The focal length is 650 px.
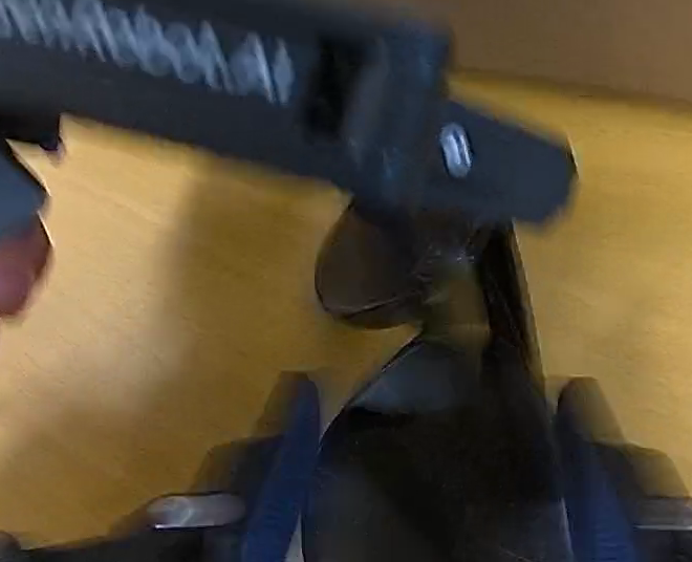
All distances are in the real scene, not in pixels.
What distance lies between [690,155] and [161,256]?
6.51 inches

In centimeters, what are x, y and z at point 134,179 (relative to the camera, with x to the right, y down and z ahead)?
(-7.9, -3.6, 22.9)

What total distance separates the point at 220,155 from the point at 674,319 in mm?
119

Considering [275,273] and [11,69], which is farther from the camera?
[275,273]

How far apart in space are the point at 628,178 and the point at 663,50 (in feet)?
0.126

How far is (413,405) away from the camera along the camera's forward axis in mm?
128

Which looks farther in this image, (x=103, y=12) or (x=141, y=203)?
(x=141, y=203)

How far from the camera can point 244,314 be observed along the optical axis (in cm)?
18.0

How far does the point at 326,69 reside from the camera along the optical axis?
2.87 inches

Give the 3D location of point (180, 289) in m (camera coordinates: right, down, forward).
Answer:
(-0.050, 0.003, 0.192)

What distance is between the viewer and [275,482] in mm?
92

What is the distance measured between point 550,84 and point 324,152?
0.143 metres

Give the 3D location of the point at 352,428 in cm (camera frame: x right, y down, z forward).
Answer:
(0.1, 3.0, 12.8)

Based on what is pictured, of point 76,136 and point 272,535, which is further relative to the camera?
point 76,136

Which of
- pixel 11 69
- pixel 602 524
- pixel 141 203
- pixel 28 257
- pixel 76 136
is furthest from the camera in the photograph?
pixel 76 136

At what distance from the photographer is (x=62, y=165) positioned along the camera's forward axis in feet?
0.822

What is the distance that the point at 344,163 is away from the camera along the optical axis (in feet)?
0.250

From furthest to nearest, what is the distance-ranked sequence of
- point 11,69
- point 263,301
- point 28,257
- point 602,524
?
point 263,301
point 28,257
point 602,524
point 11,69

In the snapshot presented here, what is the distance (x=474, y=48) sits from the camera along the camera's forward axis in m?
0.193

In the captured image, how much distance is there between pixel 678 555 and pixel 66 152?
26.2 centimetres

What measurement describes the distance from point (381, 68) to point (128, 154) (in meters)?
0.191

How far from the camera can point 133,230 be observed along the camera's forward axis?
0.214m

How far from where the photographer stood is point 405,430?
0.412ft
